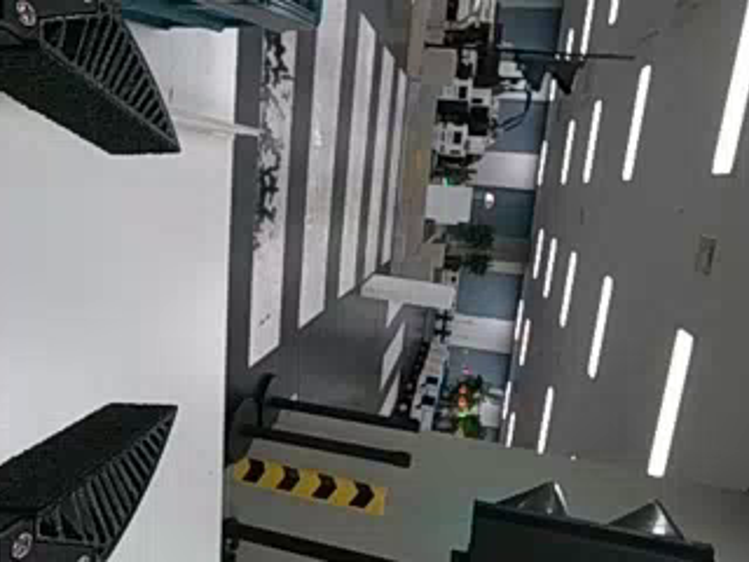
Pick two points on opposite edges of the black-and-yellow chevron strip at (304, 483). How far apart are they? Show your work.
True span ≈ 77.5 cm
Edge pixels: (235, 466), (385, 503)
Span in pixels = √((385 − 235)² + (503 − 466)²) = 154 px
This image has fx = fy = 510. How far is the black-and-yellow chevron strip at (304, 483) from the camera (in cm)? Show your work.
Depth = focal length × true span ÷ span in pixels = 510 × 77.5 ÷ 154 = 256.7 cm
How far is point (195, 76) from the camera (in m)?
0.56
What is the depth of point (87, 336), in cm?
44.5
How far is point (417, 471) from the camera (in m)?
2.71
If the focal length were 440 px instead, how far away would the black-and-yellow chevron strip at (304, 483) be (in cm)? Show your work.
Depth = focal length × true span ÷ span in pixels = 440 × 77.5 ÷ 154 = 221.4 cm
